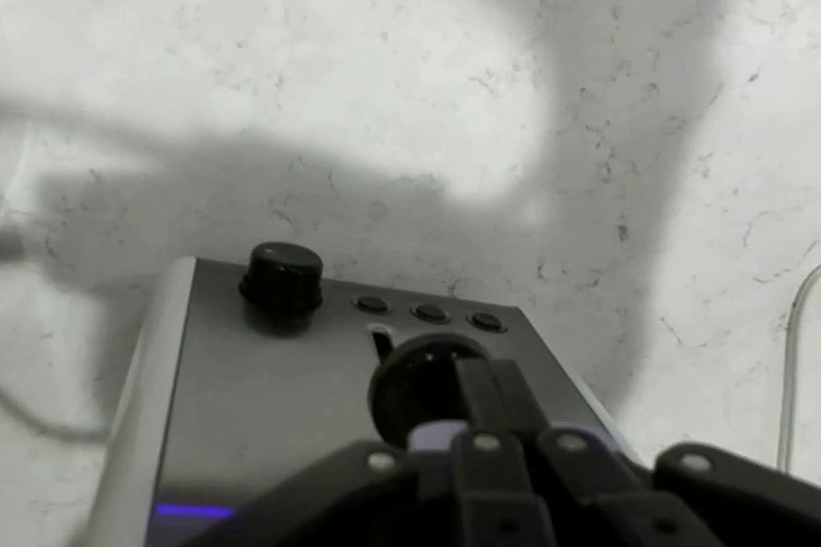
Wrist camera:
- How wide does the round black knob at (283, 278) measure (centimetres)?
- 3 centimetres.
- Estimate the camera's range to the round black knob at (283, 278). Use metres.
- 0.25 metres.
